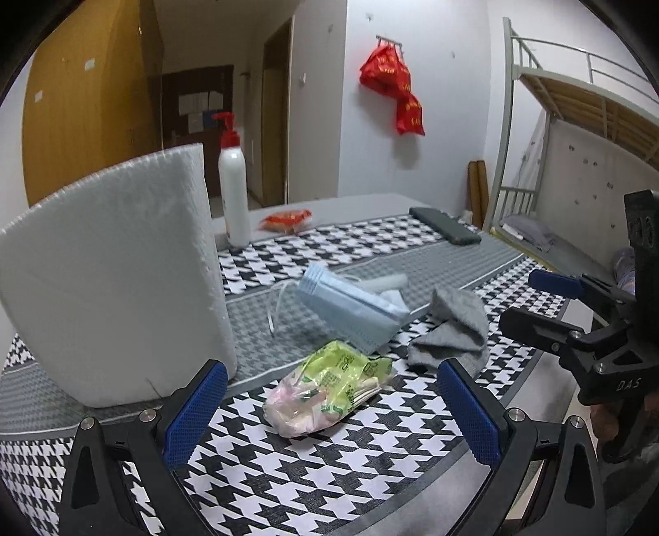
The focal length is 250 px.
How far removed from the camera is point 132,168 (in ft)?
0.25

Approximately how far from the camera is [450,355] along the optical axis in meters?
0.19

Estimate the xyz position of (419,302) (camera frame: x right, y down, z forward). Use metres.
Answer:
(0.097, 0.017, 0.268)

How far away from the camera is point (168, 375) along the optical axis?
0.14 m

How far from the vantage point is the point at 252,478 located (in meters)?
0.12

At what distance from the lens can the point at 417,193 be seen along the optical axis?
1725mm

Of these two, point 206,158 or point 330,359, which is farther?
point 206,158

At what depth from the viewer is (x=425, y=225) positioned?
0.47 metres

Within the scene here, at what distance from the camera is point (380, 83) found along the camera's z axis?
1049 mm

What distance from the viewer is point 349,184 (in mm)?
1424

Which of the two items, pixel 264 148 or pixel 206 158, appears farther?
pixel 206 158

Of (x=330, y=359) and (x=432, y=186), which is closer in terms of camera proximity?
(x=330, y=359)

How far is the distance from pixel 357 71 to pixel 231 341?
1.52 meters

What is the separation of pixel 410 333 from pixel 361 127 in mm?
1399

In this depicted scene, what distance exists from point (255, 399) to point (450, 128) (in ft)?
7.03

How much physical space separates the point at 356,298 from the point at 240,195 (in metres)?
0.23

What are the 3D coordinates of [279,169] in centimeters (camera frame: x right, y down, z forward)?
(-59.1, -132.4, 260.2)
